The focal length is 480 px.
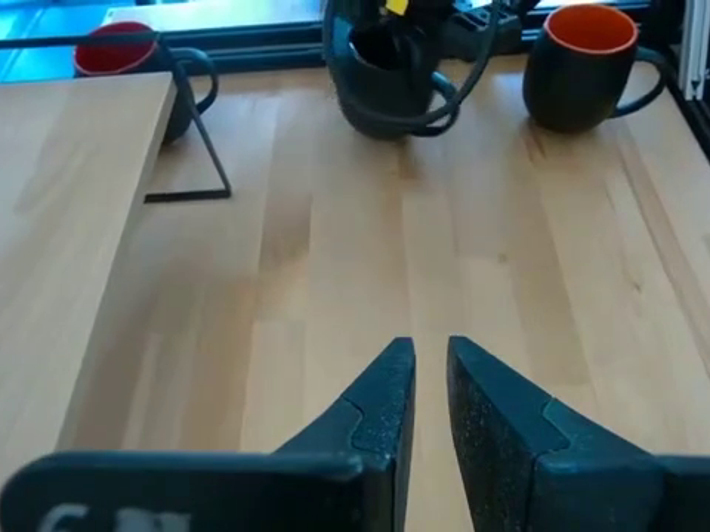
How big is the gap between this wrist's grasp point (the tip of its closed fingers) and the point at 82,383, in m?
0.23

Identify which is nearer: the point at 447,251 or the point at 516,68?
the point at 447,251

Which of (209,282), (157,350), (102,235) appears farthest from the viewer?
(209,282)

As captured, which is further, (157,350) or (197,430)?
(157,350)

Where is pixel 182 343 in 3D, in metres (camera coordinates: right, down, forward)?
(-0.151, 0.069, 0.431)

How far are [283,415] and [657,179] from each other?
0.44 metres

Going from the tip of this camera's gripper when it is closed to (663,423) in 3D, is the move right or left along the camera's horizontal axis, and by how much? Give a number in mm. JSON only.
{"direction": "right", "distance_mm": 222}

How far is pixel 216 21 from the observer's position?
26.90 inches

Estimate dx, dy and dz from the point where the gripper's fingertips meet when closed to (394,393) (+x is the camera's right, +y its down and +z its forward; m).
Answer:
(-0.010, 0.000, -0.033)

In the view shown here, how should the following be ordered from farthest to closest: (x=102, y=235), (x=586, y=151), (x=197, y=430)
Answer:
(x=586, y=151) > (x=197, y=430) > (x=102, y=235)

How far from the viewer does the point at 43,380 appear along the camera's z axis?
260mm

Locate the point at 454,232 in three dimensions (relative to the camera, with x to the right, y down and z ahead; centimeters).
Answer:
(9.9, -3.3, 46.8)

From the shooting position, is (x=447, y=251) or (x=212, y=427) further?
(x=447, y=251)

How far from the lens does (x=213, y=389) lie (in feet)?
1.33

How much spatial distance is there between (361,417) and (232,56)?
2.153 feet

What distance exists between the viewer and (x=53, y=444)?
0.790 ft

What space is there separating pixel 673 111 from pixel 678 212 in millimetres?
155

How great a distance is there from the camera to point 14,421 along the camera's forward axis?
0.815 feet

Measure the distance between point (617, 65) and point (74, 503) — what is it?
0.53 m

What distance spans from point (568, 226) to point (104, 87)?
1.407 ft

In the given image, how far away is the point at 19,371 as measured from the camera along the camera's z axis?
26.3 cm

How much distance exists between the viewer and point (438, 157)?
20.68 inches

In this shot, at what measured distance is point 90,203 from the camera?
327 mm

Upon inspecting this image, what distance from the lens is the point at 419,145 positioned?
53.8 cm

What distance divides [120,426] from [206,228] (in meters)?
0.20

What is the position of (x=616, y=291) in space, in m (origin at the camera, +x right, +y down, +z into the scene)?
(0.236, 0.023, 0.417)

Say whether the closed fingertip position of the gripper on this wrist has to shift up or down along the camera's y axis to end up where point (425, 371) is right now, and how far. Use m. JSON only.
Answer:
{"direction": "down", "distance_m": 0.068}
